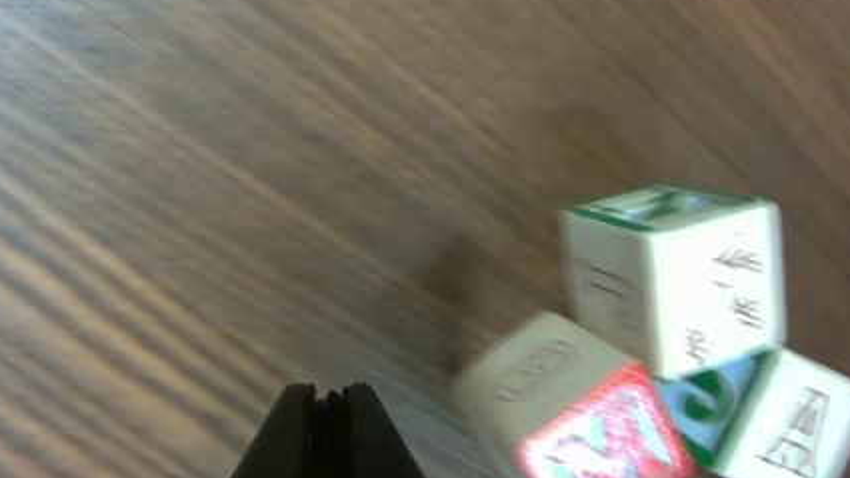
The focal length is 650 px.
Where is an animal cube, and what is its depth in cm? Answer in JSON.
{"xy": [675, 255], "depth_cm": 12.0}
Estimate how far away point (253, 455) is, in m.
0.071
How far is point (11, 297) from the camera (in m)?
0.122
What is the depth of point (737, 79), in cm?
15.4
